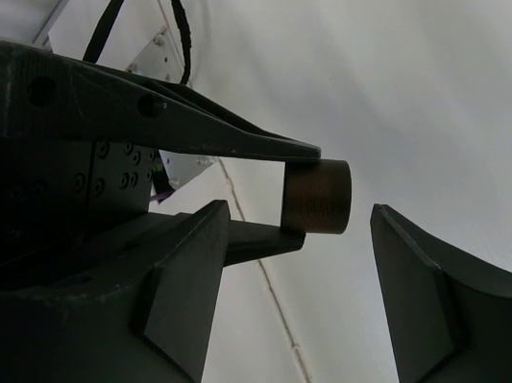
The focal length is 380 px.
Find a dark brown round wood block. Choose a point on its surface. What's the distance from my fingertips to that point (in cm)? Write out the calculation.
Where the fingertips would meet: pixel (296, 212), depth: about 14.9 cm
Dark brown round wood block: pixel (317, 198), depth: about 16.5 cm
Ahead = object depth - fingertip depth = 16.5 - 14.9 = 1.6 cm
Right of the fingertips: about 0.9 cm
Down from the fingertips: about -0.4 cm
Distance = sqrt(ahead^2 + right^2 + down^2) = sqrt(1.6^2 + 0.9^2 + (-0.4)^2) = 1.9 cm
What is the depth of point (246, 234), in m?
0.165
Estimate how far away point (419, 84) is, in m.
0.327
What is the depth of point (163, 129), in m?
0.124
